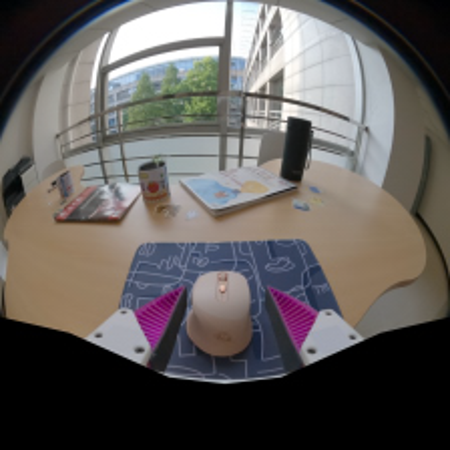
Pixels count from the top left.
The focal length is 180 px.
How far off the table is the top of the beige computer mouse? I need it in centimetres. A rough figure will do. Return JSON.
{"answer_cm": 5}
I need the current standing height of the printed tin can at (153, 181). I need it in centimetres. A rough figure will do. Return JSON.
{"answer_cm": 8}
